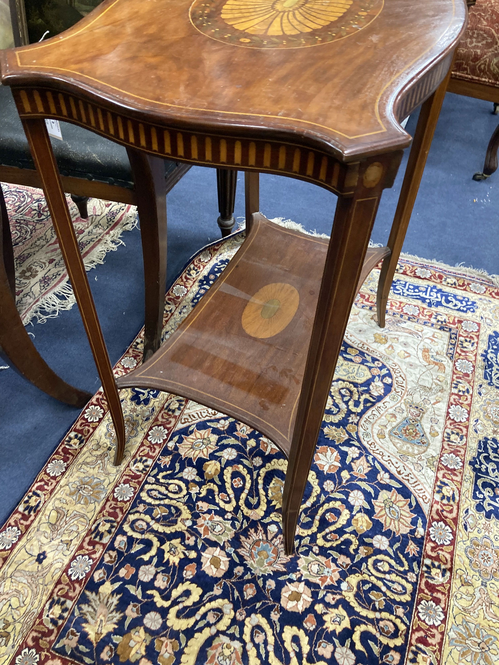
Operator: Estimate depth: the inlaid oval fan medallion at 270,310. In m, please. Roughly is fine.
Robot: Looking through the camera, the inlaid oval fan medallion at 270,310 is about 1.07 meters away.
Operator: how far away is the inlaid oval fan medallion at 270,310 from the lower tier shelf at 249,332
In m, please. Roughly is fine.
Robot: The Euclidean distance from the lower tier shelf at 249,332 to the inlaid oval fan medallion at 270,310 measures 0.06 meters.
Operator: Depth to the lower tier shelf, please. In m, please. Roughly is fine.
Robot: The z-distance from the camera to the lower tier shelf is 1.04 meters.
